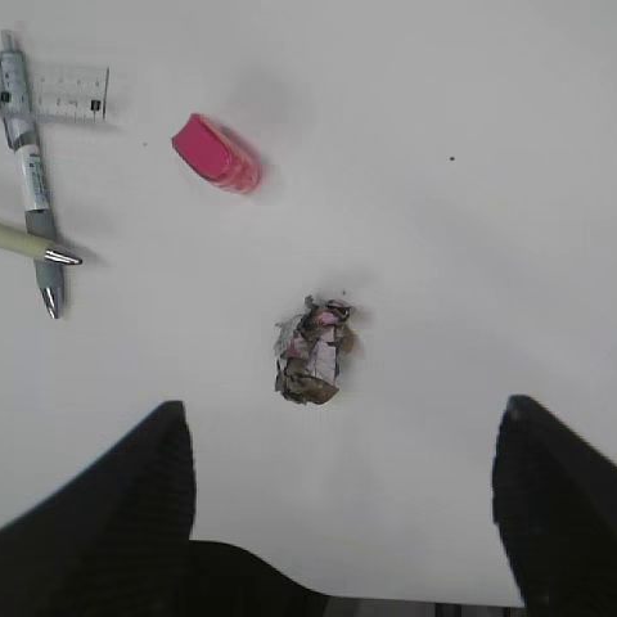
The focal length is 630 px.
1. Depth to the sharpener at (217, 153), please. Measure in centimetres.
27.6 cm.
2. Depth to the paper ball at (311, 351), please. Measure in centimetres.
28.7 cm.
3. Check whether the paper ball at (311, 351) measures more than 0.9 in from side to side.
Yes.
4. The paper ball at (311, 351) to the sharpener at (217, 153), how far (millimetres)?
97 mm.
